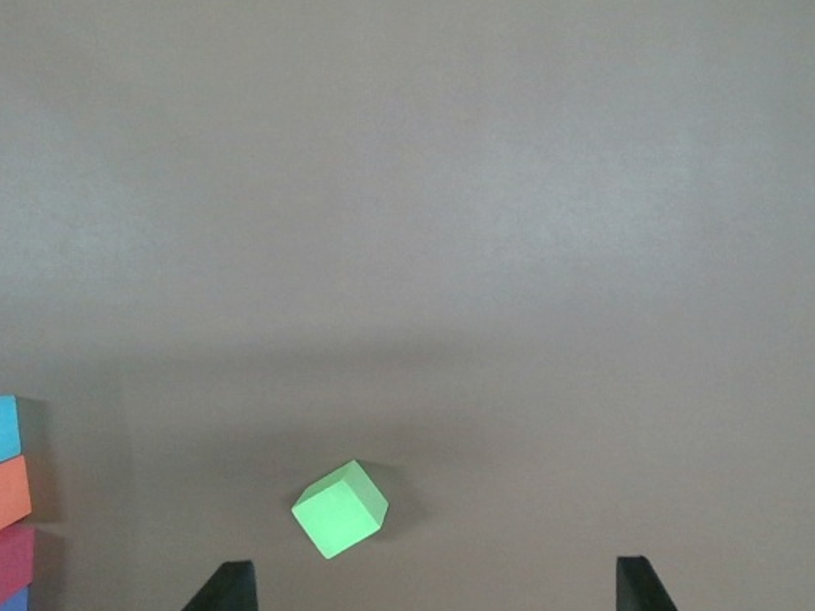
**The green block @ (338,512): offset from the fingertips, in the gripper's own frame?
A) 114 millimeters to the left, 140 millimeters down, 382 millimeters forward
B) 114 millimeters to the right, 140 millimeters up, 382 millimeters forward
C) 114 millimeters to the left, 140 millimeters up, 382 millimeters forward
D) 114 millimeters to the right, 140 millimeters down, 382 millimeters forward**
A) 114 millimeters to the left, 140 millimeters down, 382 millimeters forward

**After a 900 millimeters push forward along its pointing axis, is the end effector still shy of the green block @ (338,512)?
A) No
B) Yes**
A) No

